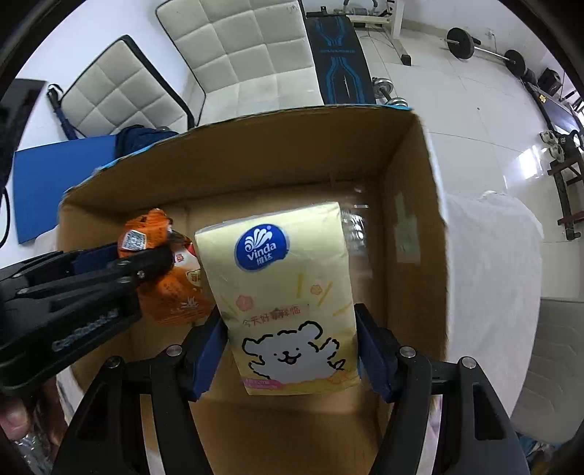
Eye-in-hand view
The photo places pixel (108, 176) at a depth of 144mm.
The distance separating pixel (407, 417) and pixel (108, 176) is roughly 246mm.
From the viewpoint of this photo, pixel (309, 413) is 186mm away.
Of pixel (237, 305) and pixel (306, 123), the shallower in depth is pixel (237, 305).
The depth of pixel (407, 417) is 43mm.
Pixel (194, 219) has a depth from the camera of 230mm.
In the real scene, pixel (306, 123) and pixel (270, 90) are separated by 638mm, point to point.
